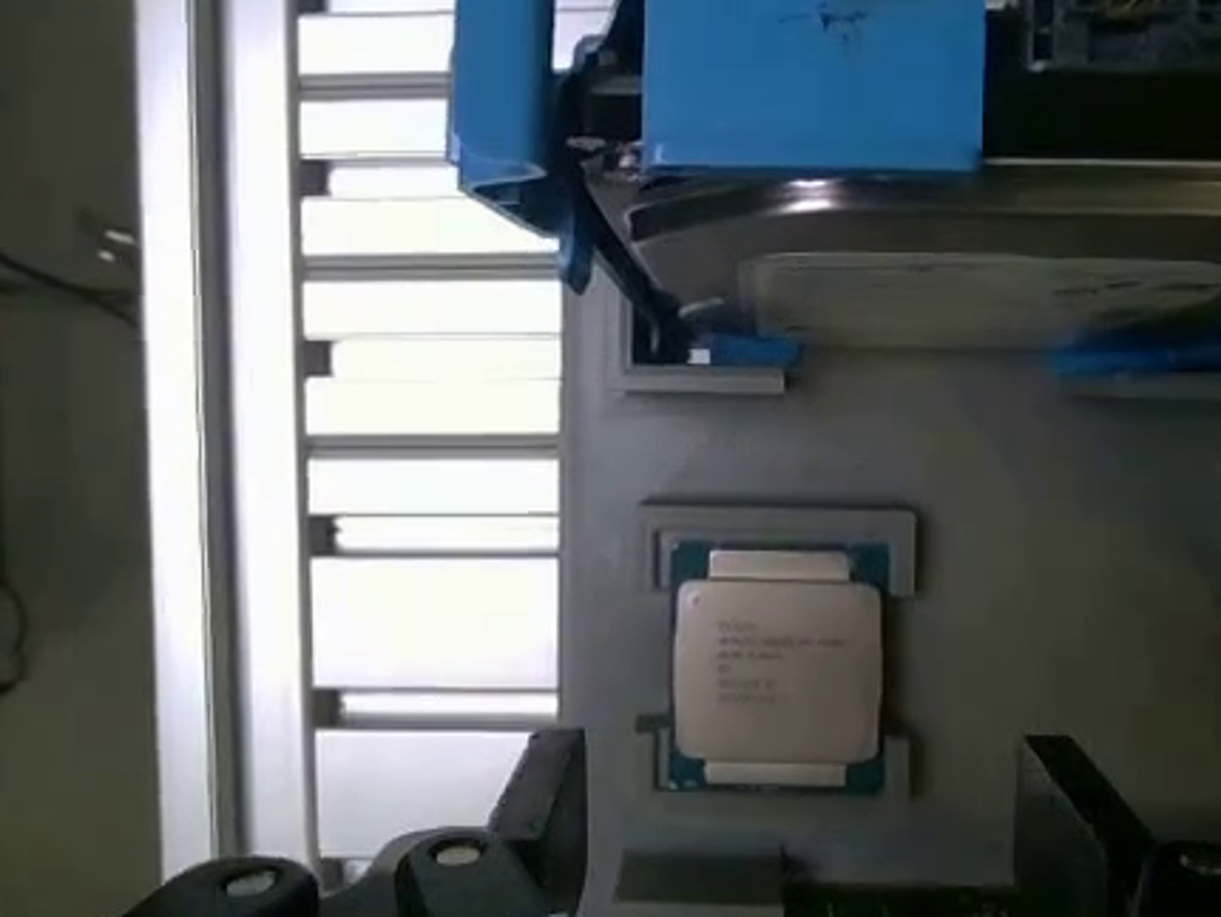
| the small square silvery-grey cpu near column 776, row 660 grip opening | 42 mm. |
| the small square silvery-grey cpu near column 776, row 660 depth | 226 mm. |
